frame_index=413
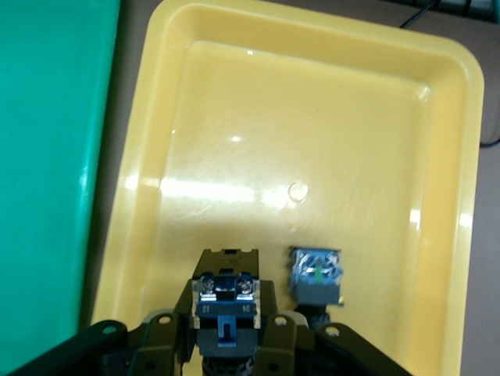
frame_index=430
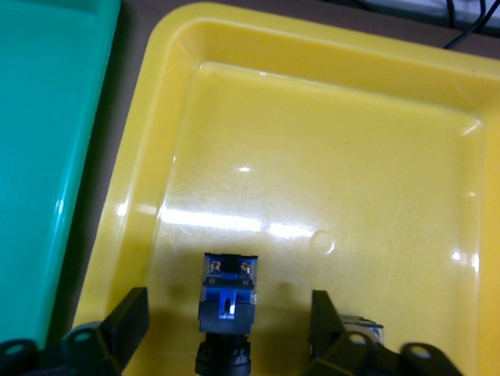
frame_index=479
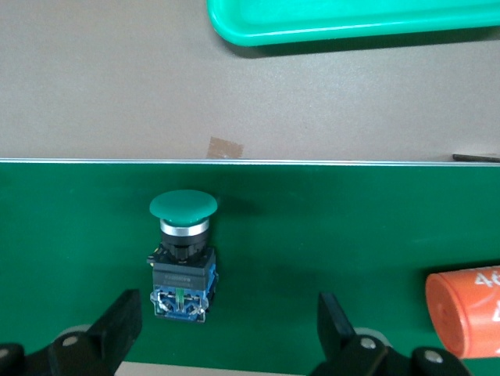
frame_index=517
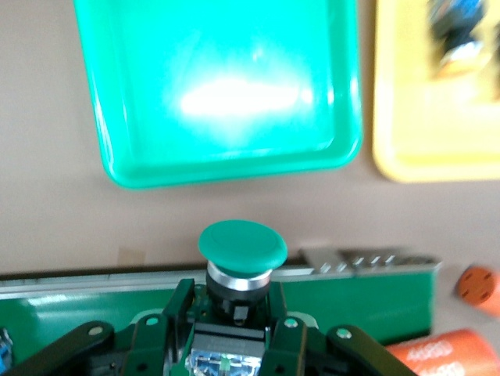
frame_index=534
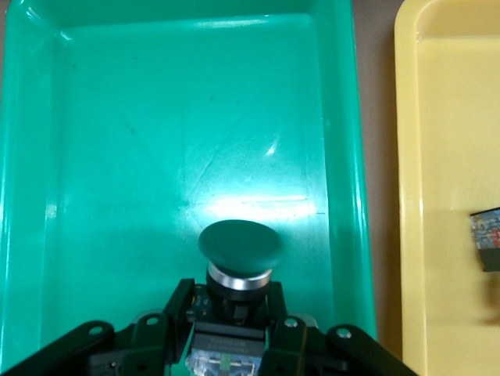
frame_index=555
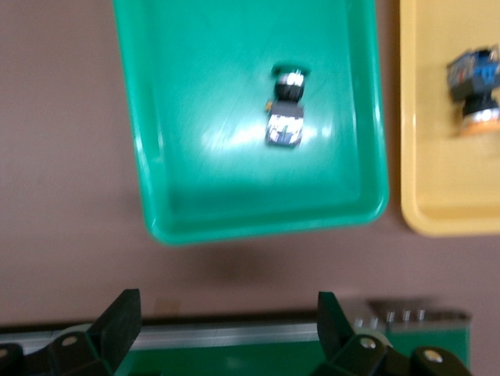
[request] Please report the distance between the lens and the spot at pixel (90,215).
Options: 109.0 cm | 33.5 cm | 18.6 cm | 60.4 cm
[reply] 33.5 cm
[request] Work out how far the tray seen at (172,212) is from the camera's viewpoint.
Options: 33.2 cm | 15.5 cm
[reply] 33.2 cm
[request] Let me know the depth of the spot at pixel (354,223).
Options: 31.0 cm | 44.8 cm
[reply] 31.0 cm
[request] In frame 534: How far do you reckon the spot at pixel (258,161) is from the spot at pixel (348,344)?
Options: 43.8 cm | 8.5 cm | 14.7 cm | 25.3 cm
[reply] 14.7 cm
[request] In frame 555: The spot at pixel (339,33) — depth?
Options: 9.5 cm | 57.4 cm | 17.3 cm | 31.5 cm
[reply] 31.5 cm
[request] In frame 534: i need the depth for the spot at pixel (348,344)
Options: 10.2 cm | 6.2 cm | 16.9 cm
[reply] 10.2 cm
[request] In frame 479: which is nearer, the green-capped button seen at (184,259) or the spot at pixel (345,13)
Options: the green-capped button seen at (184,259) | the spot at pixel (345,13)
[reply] the green-capped button seen at (184,259)
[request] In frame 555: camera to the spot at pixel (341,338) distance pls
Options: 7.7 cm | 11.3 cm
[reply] 11.3 cm
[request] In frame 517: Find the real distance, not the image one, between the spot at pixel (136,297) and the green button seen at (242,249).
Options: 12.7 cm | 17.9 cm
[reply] 17.9 cm
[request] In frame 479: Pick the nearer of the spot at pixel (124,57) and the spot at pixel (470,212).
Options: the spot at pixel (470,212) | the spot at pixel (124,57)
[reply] the spot at pixel (470,212)
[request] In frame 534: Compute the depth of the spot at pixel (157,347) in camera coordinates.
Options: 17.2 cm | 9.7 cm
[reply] 9.7 cm
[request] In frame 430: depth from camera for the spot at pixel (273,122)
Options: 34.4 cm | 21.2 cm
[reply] 21.2 cm
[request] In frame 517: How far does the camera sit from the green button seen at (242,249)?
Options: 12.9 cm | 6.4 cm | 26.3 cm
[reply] 12.9 cm
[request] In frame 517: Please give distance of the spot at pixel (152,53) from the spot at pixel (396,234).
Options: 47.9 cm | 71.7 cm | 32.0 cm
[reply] 32.0 cm
